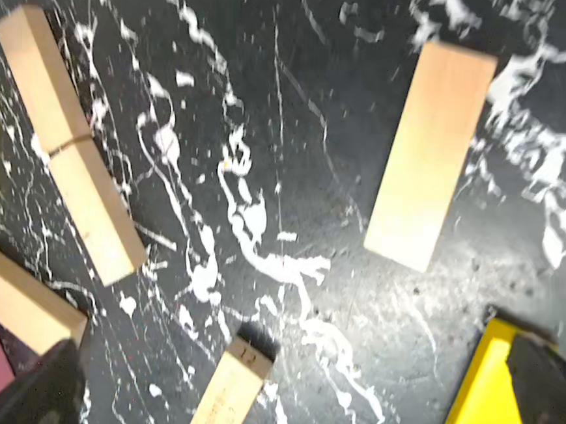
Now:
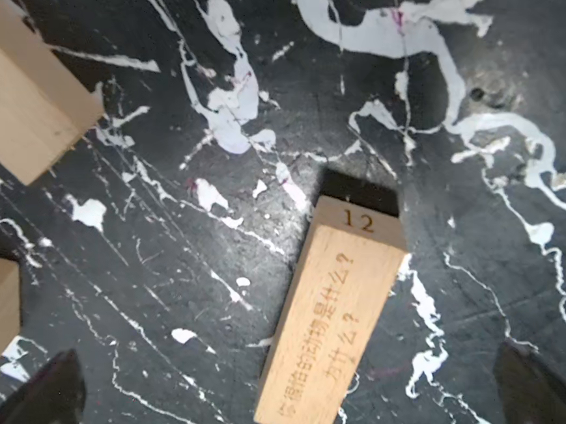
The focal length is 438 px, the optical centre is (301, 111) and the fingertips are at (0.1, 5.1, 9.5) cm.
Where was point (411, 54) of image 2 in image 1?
[286, 282]
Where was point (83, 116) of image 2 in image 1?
[138, 262]
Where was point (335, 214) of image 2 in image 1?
[237, 348]
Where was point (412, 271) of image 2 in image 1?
[277, 396]
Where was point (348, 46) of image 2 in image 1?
[259, 268]
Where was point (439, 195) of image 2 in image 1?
[293, 357]
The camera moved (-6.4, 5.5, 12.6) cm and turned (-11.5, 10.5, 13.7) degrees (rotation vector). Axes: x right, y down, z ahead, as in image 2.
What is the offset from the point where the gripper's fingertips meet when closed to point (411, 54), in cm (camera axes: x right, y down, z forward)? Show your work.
In image 1: (286, 282)
Lens distortion: small
Corrected for the turn = (286, 282) rotated by (11.5, -10.5, -13.7) degrees = (237, 197)
Parallax in x = 237 - 411 = -174 px
Pixels from centre = 237 - 301 = -64 px
Depth = (focal length · move right - pixels from centre · move ahead) / parallax = (438 · (-6.4) - (-64) · 12.6) / (-174) = (-2803.2 - (-806.4)) / (-174) = -1996.8 / (-174) = 11.5 cm
Right of the camera = (x - centre x) · depth / focal length = (411 - 301) · 11.5 / 438 = 2.9 cm
Down from the camera = (y - centre y) · depth / focal length = (54 - 111) · 11.5 / 438 = -1.5 cm
Offset = (right, down, depth) - fingertips = (2.9, -1.5, 11.5) - (0.1, 5.1, 9.5) = (2.8, -6.6, 2.0) cm
Between the fingers? no
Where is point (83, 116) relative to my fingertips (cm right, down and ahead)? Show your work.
In image 1: (138, 262)
Lens distortion: small, but non-square pixels can throw off triangulation
Depth ≈ 11.7 cm
Right of the camera = (x - centre x) · depth / focal length = (83 - 301) · 11.7 / 438 = -5.8 cm
Down from the camera = (y - centre y) · depth / focal length = (116 - 111) · 11.7 / 438 = 0.1 cm
Offset = (right, down, depth) - fingertips = (-5.8, 0.1, 11.7) - (0.1, 5.1, 9.5) = (-5.9, -5.0, 2.2) cm
Between the fingers? no
